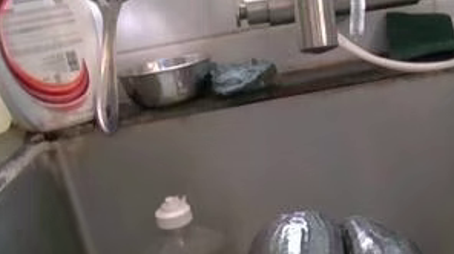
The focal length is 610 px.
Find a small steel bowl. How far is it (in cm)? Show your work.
Location: (160, 83)
Edges: (127, 90), (208, 74)
Size in pixels = sqrt((208 - 127)**2 + (90 - 74)**2) = 83 px
Real size ~ 7.3 cm
Depth = focal length * real size / size in pixels = 610 * 7.3 / 83 = 53.7 cm
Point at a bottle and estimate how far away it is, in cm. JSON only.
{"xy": [34, 20], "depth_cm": 50.3}
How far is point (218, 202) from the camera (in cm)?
56.7
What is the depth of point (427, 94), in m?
0.549
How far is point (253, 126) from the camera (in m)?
0.545
